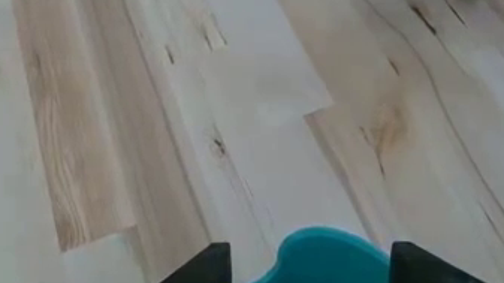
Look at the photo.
Holding the teal bin at (332, 268) in place, would the gripper need a rightward shift to come in line with it? Answer yes or no.
Answer: Yes
gripper goes 7 inches forward, fingertips short of the teal bin at (332, 268)? Answer yes or no.
Answer: No
